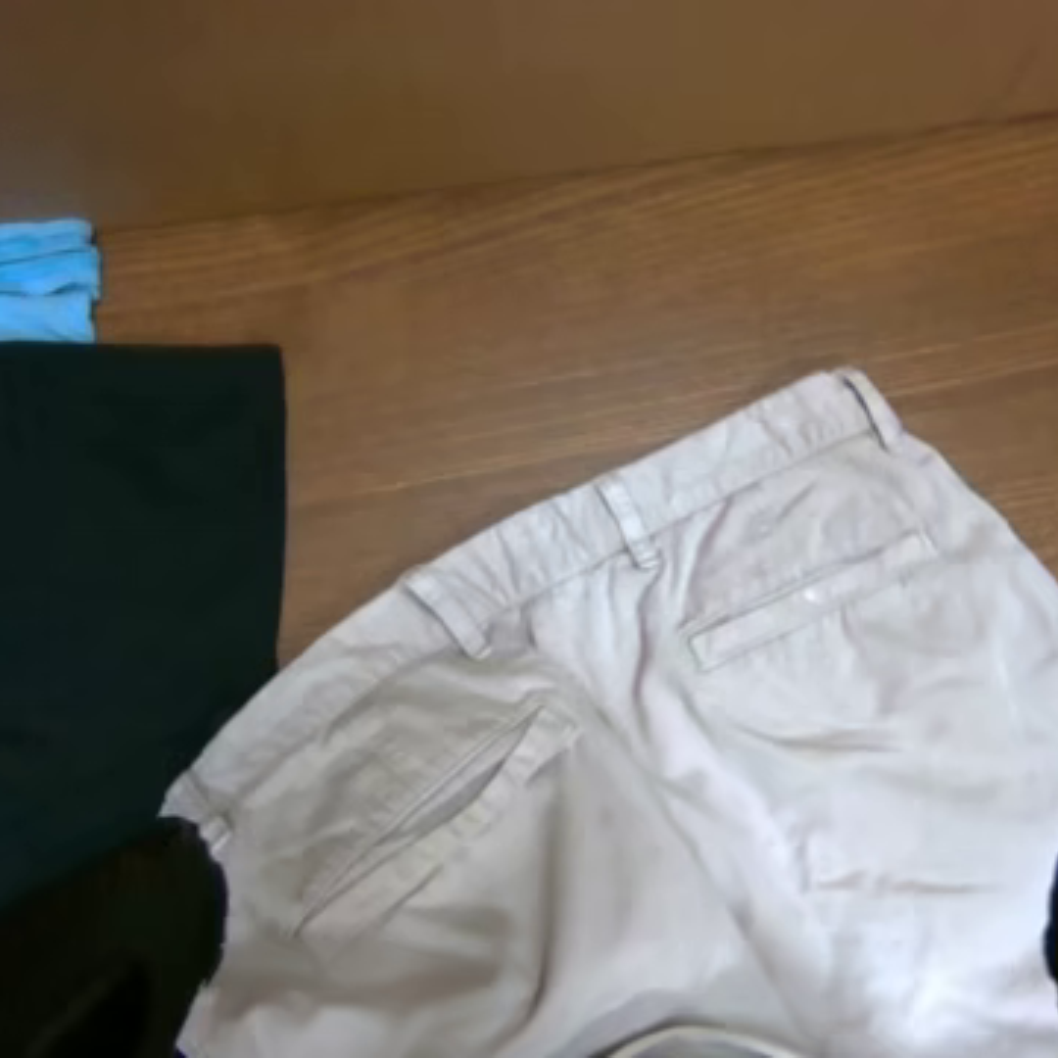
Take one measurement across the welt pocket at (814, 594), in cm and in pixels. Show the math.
Real size ≈ 14.1 cm
Opposite edges: (692, 651), (930, 542)
Apparent size = √((930 − 692)² + (651 − 542)²) = 262 px
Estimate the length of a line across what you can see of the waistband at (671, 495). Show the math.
Real size ≈ 26.3 cm
Opposite edges: (436, 616), (875, 391)
Apparent size = √((875 − 436)² + (616 − 391)²) = 493 px
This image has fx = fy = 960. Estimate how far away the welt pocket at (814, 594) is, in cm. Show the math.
Distance from the camera = focal length × real size ÷ apparent size = 960 × 14.1 ÷ 262 = 51.7 cm
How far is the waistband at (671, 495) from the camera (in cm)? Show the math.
Distance from the camera = focal length × real size ÷ apparent size = 960 × 26.3 ÷ 493 = 51.2 cm
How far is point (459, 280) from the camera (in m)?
0.515
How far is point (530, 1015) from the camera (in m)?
0.407
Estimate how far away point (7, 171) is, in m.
0.434
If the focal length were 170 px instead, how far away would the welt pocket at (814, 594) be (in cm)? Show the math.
Distance from the camera = focal length × real size ÷ apparent size = 170 × 14.1 ÷ 262 = 9.1 cm
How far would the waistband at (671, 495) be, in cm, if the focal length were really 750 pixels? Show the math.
Distance from the camera = focal length × real size ÷ apparent size = 750 × 26.3 ÷ 493 = 40.0 cm
